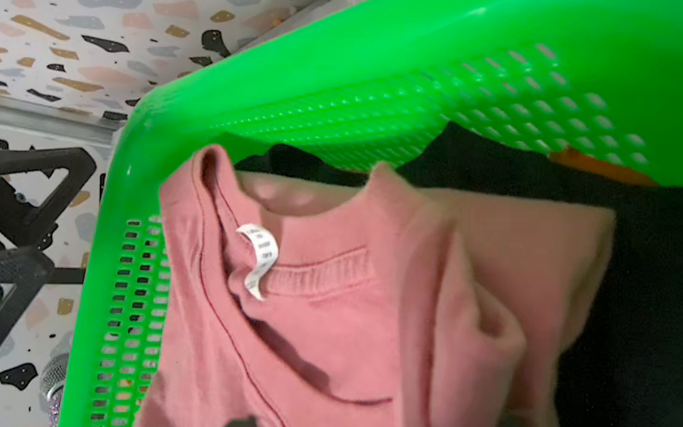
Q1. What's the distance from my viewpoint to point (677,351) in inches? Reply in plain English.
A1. I'd say 4.4 inches.

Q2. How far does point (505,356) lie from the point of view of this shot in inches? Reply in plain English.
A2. Estimated at 3.7 inches.

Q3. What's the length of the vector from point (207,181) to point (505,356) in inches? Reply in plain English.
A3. Roughly 7.2 inches.

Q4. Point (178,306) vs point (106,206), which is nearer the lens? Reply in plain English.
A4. It looks like point (178,306) is nearer.

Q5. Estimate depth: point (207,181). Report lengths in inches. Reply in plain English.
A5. 9.7 inches or so.

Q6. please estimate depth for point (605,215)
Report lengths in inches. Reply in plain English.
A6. Looks like 4.6 inches.

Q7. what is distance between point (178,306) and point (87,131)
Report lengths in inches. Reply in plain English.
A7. Close to 24.5 inches.

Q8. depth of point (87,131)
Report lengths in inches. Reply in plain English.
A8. I'd estimate 30.5 inches.

